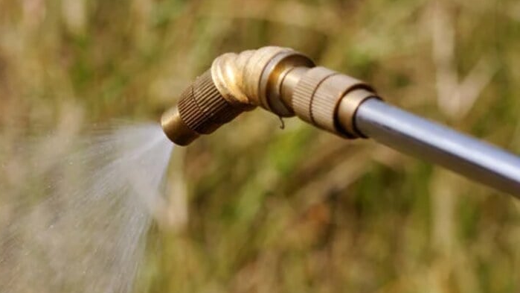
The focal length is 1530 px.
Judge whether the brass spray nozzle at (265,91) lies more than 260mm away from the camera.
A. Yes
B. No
A. Yes
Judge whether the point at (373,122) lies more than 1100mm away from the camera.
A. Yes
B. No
B. No
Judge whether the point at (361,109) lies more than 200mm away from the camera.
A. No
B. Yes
B. Yes
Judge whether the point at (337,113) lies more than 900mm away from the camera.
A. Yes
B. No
B. No
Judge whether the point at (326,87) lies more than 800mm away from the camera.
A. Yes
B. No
B. No
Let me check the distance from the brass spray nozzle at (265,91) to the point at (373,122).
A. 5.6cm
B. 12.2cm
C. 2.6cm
A. 5.6cm
